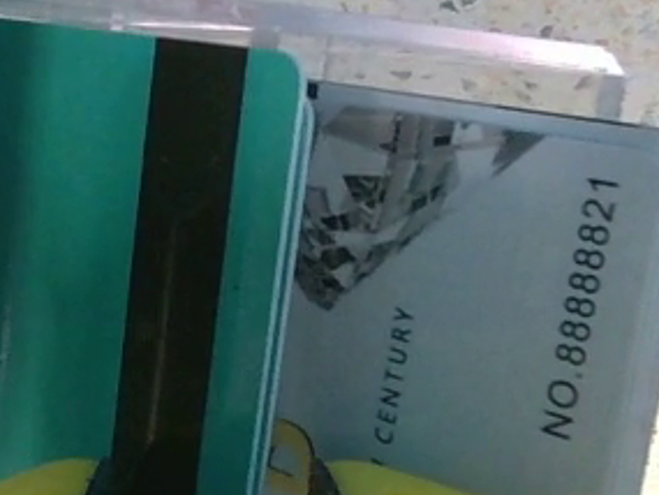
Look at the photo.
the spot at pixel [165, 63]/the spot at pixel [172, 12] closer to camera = The spot at pixel [165, 63]
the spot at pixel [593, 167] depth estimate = 3.2 inches
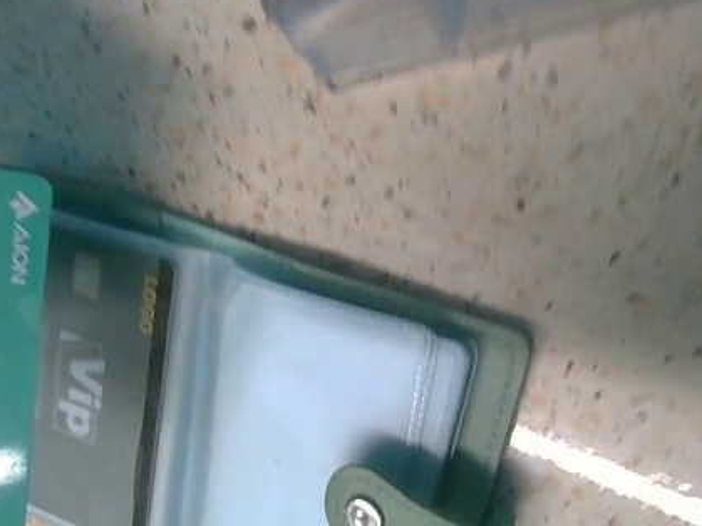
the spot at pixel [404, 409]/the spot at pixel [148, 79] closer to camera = The spot at pixel [404, 409]
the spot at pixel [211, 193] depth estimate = 6.8 inches
